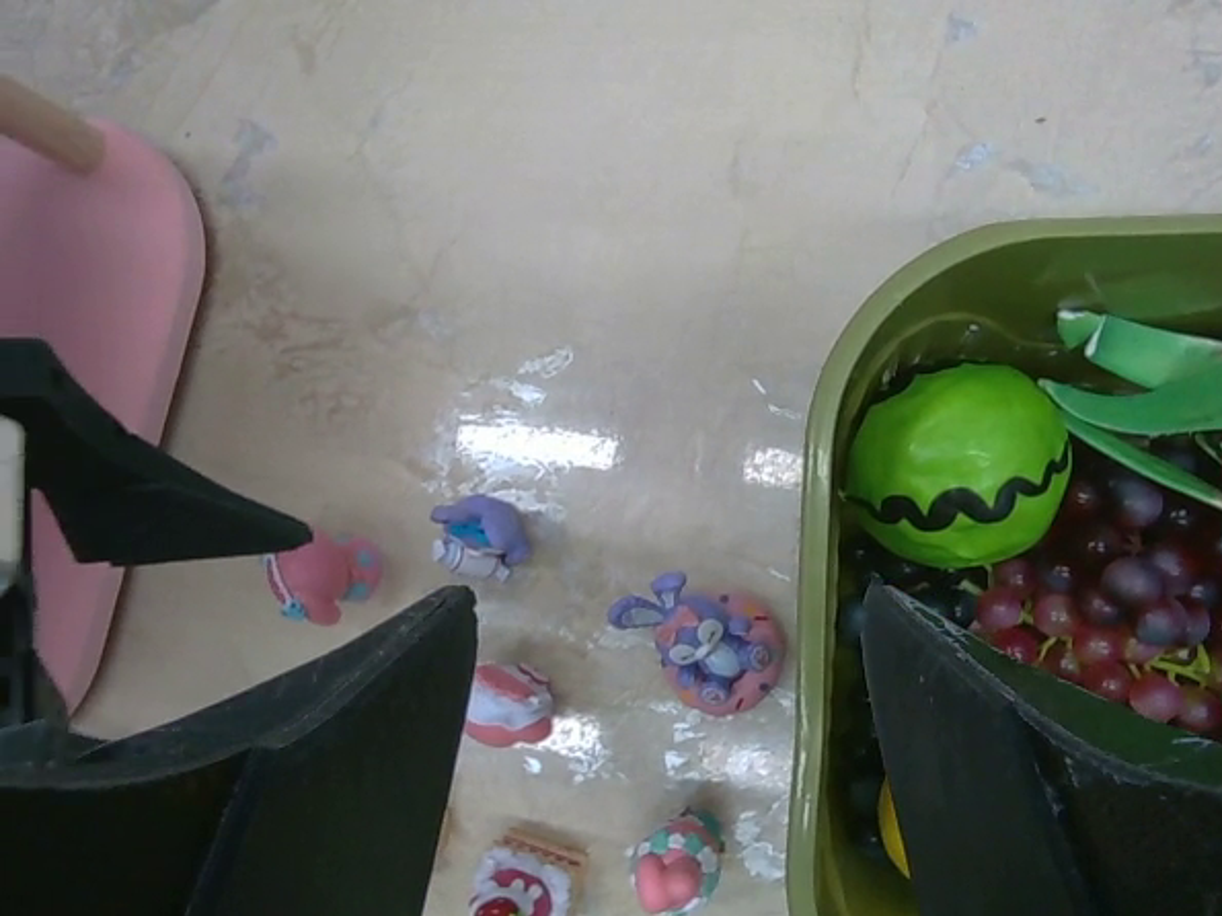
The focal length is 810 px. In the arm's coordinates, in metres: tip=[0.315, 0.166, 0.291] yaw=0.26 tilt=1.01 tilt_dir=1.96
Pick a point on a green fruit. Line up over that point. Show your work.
Green fruit: at (960, 463)
Going straight down, the gripper lands at: (779, 604)
Error right in the image ≈ 0.074 m
Error up in the image ≈ 0.048 m
Image right, in the arm's axes = (cos(yaw), sin(yaw)) = (cos(0.26), sin(0.26)) = (0.966, 0.257)
Image up, in the arm's axes = (-sin(yaw), cos(yaw)) = (-0.257, 0.966)
Move = error right × image right + error up × image up = 0.074 × (0.966, 0.257) + 0.048 × (-0.257, 0.966) = (0.059, 0.065) m
Target = tip + move = (0.315, 0.166) + (0.059, 0.065) = (0.374, 0.231) m
Length of the move = √(0.059² + 0.065²) = 0.088 m
Lined up before moving (within 0.02 m)? 0.088 ≥ 0.02, so no
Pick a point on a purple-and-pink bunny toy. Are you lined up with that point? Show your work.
Purple-and-pink bunny toy: at (719, 641)
Going straight down, the gripper lands at: (779, 604)
Error right in the image ≈ -0.026 m
Error up in the image ≈ -0.018 m
Image right, in the arm's axes = (cos(yaw), sin(yaw)) = (cos(0.26), sin(0.26)) = (0.966, 0.257)
Image up, in the arm's axes = (-sin(yaw), cos(yaw)) = (-0.257, 0.966)
Move = error right × image right + error up × image up = -0.026 × (0.966, 0.257) + (-0.018) × (-0.257, 0.966) = (-0.020, -0.024) m
Target = tip + move = (0.315, 0.166) + (-0.020, -0.024) = (0.295, 0.142) m
Length of the move = √((-0.020)² + (-0.024)²) = 0.031 m
Lined up (within 0.02 m)? 0.031 ≥ 0.02, so no
